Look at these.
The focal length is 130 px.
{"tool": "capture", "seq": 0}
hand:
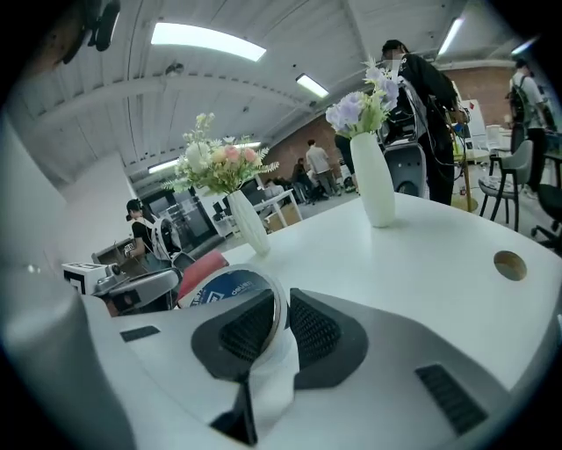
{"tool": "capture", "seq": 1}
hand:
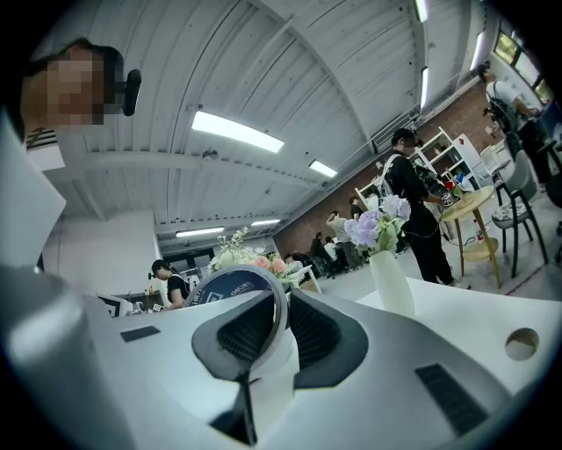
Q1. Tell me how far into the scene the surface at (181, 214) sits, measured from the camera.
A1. 2.66 m

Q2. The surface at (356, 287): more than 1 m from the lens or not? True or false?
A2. true

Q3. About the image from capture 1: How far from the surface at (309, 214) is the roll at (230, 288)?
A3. 4.87 m

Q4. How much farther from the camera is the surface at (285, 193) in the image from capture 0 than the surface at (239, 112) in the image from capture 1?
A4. 1.14 m

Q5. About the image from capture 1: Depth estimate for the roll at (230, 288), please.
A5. 0.12 m

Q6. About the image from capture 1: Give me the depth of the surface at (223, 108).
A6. 1.25 m

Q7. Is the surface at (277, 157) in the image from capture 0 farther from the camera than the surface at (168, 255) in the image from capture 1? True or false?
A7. true

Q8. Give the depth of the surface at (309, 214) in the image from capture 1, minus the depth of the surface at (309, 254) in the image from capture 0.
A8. 4.53 m

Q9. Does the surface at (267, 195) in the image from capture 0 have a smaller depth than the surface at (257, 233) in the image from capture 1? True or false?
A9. true

